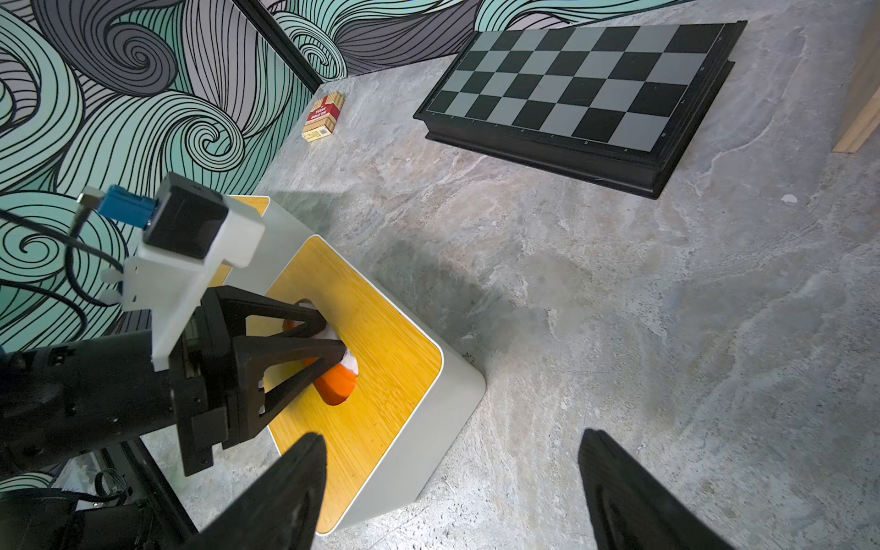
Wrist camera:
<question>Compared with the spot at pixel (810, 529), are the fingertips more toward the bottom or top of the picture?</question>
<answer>top</answer>
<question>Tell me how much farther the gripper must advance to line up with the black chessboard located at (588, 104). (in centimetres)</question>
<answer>approximately 27.2 cm</answer>
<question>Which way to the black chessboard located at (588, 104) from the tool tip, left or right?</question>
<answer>right</answer>
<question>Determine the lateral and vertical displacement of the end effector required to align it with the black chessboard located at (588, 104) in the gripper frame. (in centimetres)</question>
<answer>13.3 cm to the right, 8.9 cm up</answer>
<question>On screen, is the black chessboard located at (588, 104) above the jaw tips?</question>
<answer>yes</answer>
